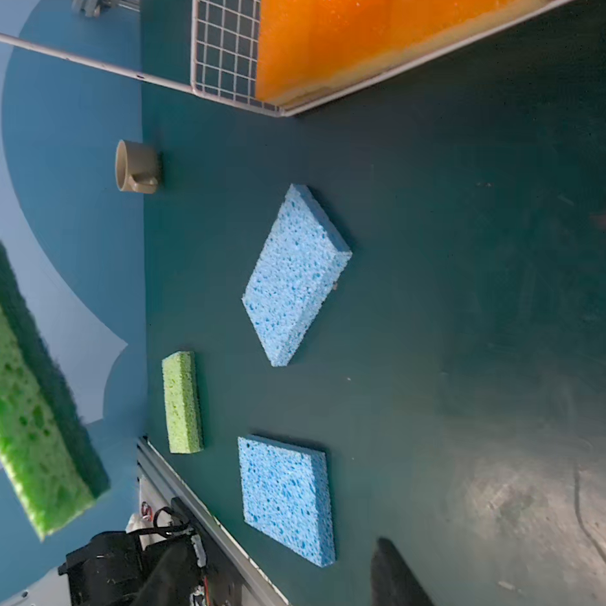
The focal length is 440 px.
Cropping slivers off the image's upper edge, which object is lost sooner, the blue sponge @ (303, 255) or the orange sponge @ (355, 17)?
The orange sponge
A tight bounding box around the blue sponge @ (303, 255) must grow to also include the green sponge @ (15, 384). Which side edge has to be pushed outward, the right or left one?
Left
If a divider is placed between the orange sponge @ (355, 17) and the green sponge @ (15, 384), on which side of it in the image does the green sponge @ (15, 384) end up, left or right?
Left
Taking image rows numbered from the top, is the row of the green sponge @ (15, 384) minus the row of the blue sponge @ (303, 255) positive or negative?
Positive
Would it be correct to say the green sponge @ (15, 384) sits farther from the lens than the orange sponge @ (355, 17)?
No
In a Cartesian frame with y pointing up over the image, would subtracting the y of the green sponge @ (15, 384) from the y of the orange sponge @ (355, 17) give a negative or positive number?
Positive
